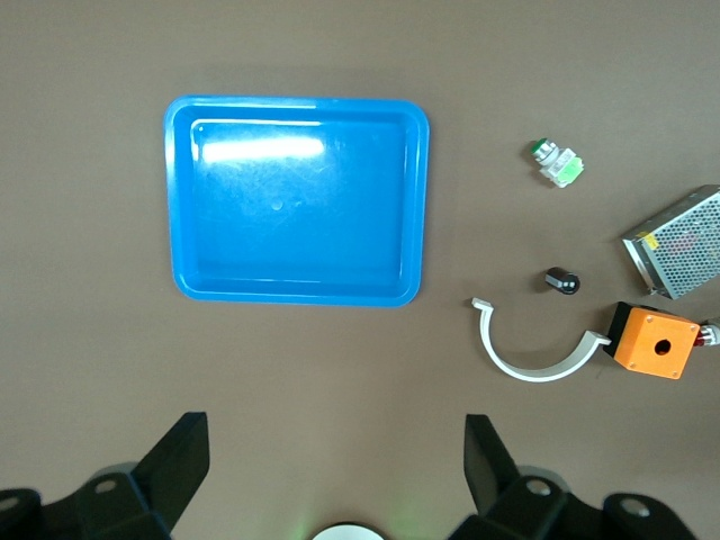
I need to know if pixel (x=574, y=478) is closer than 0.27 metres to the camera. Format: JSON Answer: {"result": false}
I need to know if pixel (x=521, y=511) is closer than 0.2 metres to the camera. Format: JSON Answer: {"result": true}
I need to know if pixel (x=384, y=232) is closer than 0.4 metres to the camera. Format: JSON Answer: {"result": false}
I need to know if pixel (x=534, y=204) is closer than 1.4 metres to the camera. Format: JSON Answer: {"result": true}
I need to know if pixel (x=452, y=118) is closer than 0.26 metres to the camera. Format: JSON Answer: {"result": false}
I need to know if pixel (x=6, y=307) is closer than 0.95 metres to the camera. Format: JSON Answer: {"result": true}
